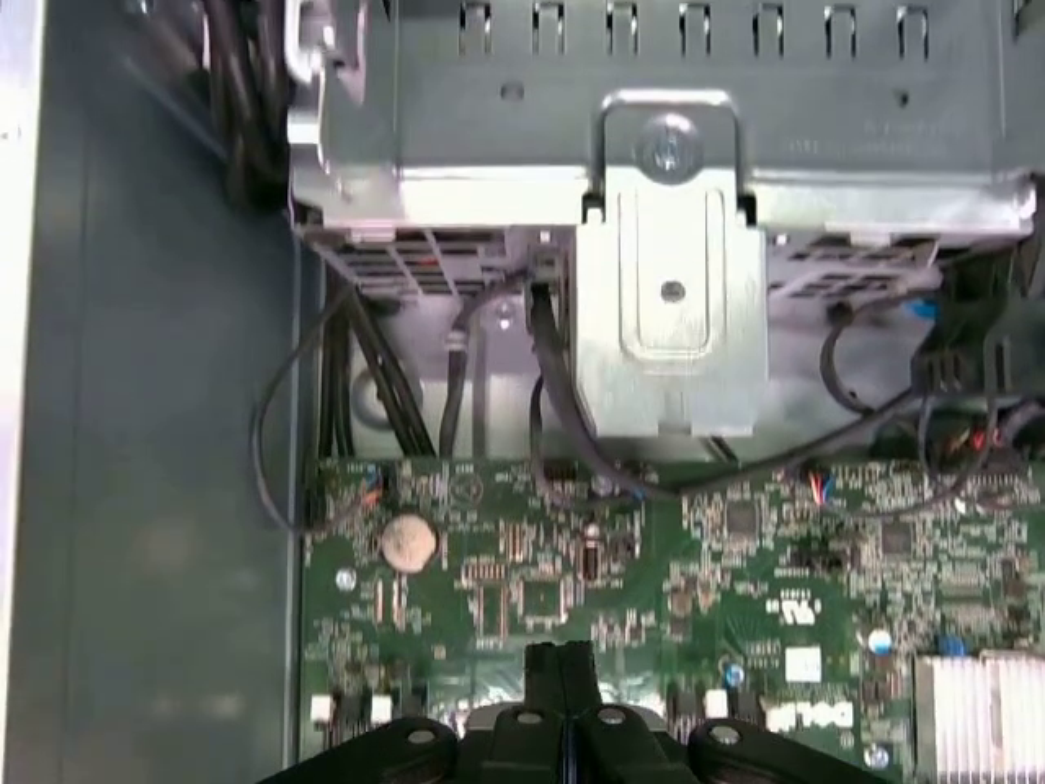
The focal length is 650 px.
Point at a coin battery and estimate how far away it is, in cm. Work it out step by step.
Location: (410, 544)
Opposite edges: (384, 525), (432, 559)
Apparent span = sqrt((432 - 384)**2 + (559 - 525)**2) = 59 px
Physical span ~ 2.1 cm
Distance from the camera = focal length * physical span / apparent span = 650 * 2.1 / 59 = 23.1 cm
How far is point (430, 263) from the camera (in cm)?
20.6
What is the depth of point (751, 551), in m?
0.240
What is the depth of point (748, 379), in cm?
16.1
